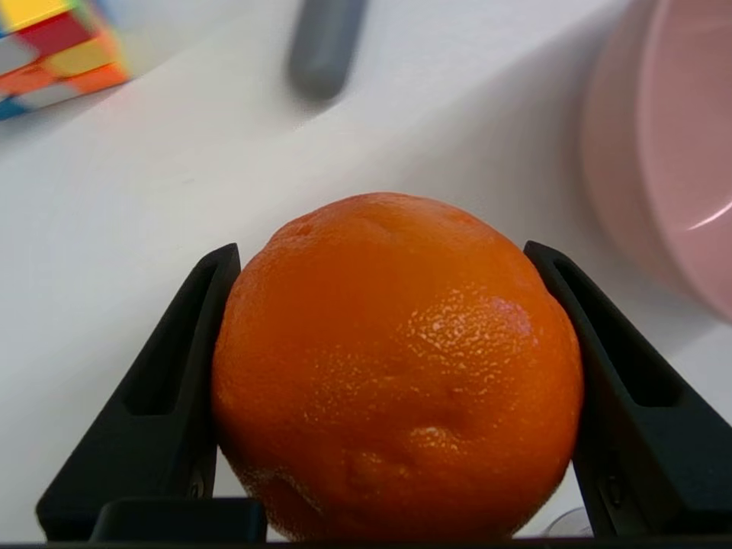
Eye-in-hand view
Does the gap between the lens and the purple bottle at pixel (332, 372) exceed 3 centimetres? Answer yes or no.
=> I can't answer that: there isn't a purple bottle in the photo.
